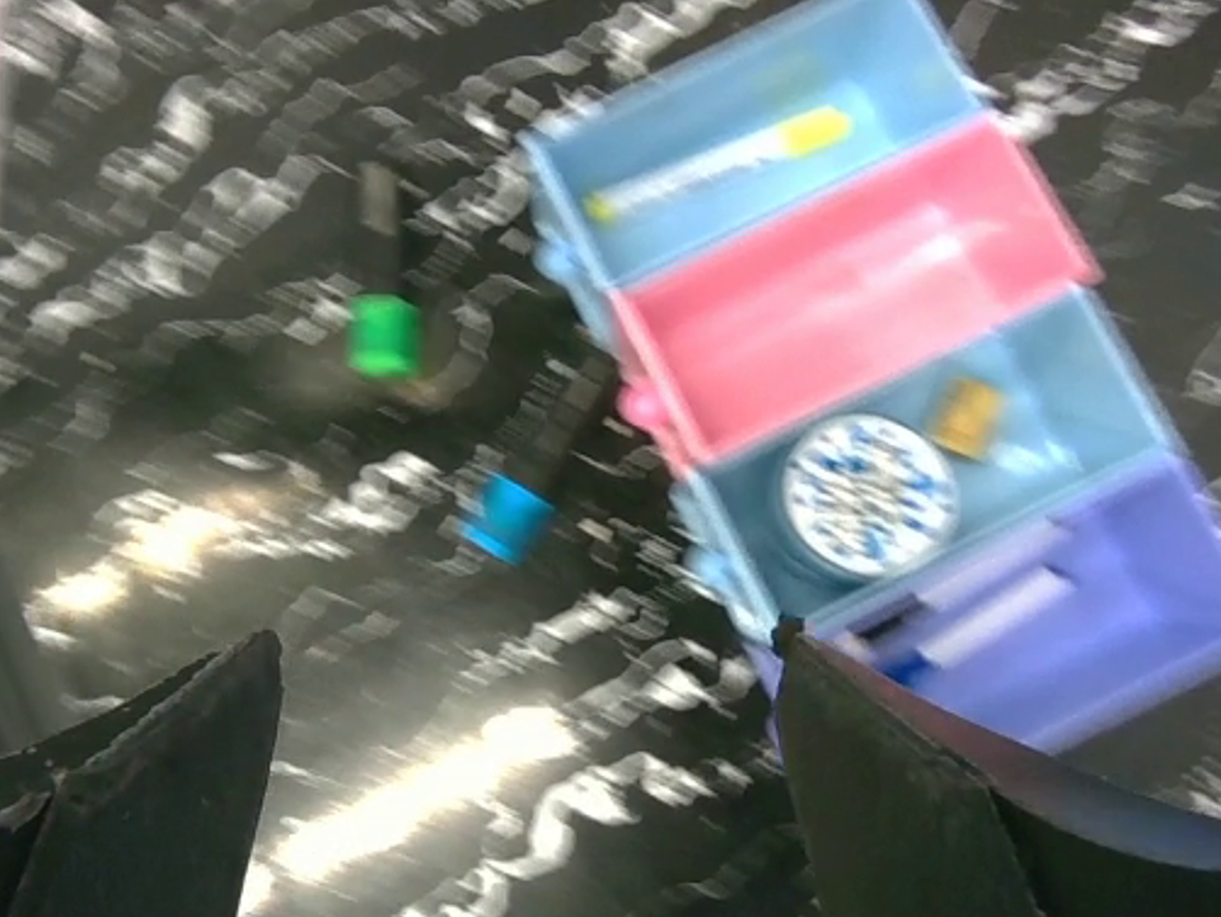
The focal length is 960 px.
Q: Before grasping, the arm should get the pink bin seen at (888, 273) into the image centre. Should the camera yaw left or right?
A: right
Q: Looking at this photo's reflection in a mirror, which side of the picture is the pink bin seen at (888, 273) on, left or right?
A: left
